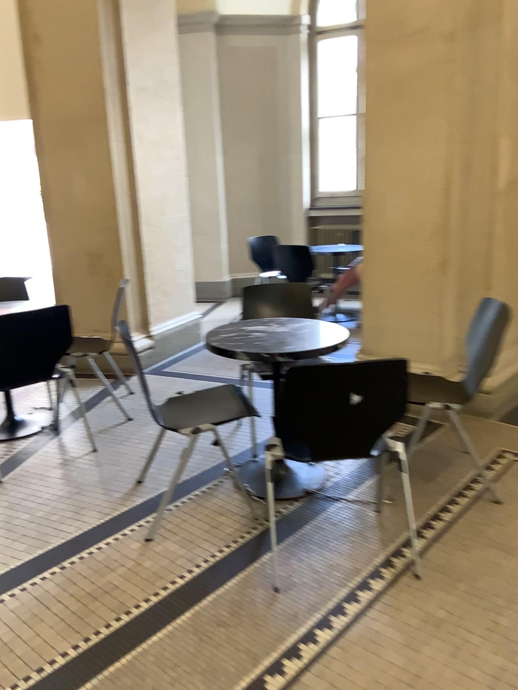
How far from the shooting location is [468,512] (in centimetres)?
254

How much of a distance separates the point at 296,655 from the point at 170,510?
96 cm

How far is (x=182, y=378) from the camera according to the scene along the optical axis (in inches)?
176

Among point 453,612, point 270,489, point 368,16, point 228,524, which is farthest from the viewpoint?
point 368,16

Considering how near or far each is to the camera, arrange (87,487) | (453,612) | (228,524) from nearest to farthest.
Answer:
(453,612) → (228,524) → (87,487)

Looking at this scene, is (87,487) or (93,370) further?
(93,370)

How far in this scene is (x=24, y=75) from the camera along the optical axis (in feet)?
14.4

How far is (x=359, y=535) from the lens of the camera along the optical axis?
2.40 metres

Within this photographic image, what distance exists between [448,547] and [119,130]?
11.6ft

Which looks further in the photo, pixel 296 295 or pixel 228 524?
pixel 296 295

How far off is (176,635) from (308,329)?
1387mm

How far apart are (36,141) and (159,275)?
1.33 m

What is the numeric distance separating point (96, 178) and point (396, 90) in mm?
2224

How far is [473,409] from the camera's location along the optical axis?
3540 millimetres

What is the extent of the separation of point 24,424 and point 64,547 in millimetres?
1384

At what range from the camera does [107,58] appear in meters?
4.22

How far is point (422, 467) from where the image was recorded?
2.95 m

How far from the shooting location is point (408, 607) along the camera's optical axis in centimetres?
201

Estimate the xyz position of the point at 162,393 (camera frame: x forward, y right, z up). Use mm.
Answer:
(4062, -646, -320)

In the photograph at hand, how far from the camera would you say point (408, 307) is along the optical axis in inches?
141

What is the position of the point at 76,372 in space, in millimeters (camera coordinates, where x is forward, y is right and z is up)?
(4559, -1367, -209)

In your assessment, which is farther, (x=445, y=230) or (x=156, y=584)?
(x=445, y=230)

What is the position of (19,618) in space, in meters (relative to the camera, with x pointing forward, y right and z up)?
(2.02, -0.79, -0.91)
